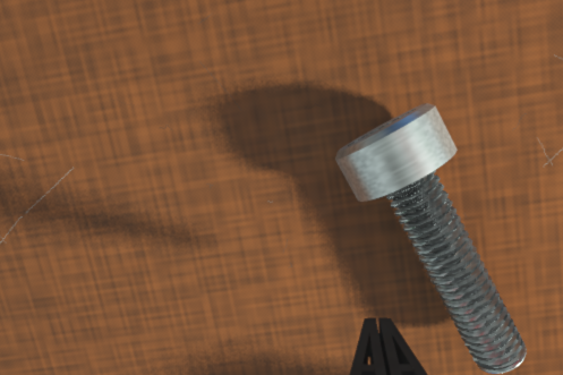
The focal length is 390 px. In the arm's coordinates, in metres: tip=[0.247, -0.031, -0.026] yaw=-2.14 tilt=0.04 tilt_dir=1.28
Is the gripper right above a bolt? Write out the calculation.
Bolt: pixel (434, 228)
Spot straight below the gripper: (372, 271)
Gap right in the picture ≈ 0.020 m
Gap up in the picture ≈ 0.027 m
Picture right, in the arm's axes = (cos(yaw), sin(yaw)) = (cos(-2.14), sin(-2.14)) = (-0.539, -0.842)
Picture up, in the arm's axes = (-sin(yaw), cos(yaw)) = (0.842, -0.539)
Move = gap right × picture right + gap up × picture up = 0.020 × (-0.539, -0.842) + 0.027 × (0.842, -0.539) = (0.012, -0.031) m
New position = tip + move = (0.247, -0.031) + (0.012, -0.031) = (0.259, -0.062) m
Length of the move = √(0.012² + (-0.031)²) = 0.033 m
Lined up (within 0.02 m)? 0.033 ≥ 0.02, so no
